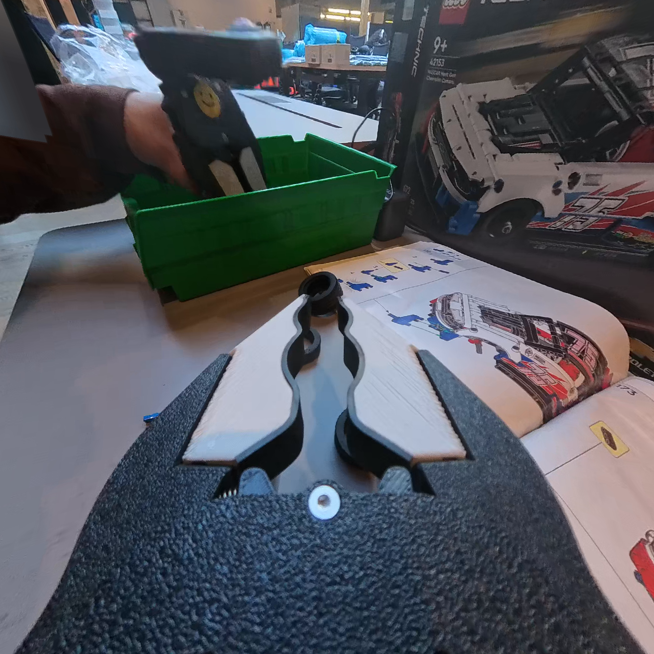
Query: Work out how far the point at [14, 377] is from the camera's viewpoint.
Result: 0.224m.
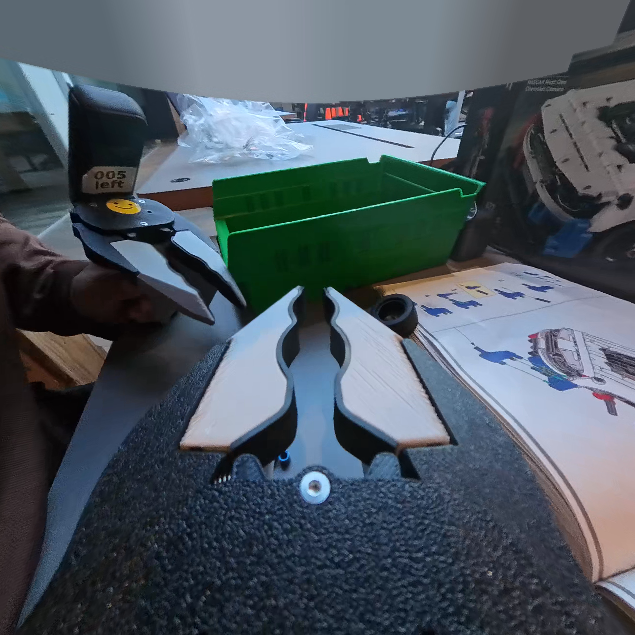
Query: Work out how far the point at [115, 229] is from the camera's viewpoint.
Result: 0.215m.
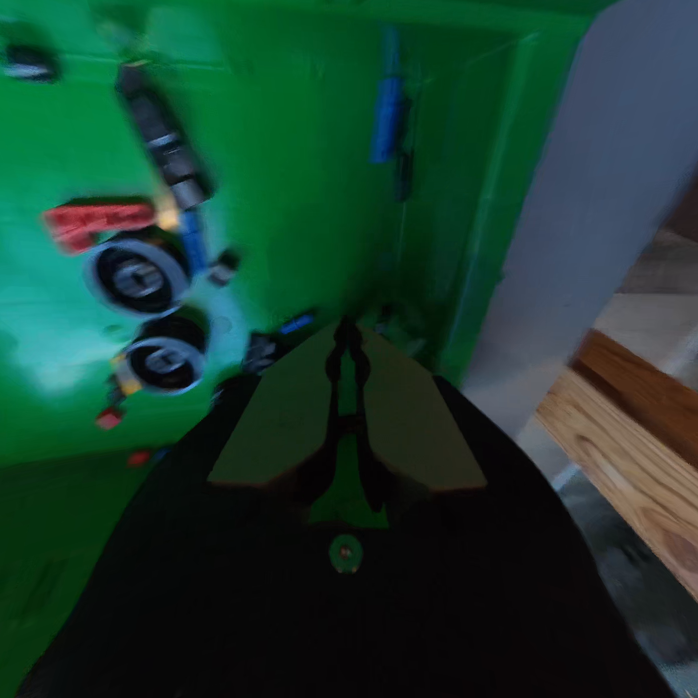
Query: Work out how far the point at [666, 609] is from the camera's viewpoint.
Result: 2.329m.
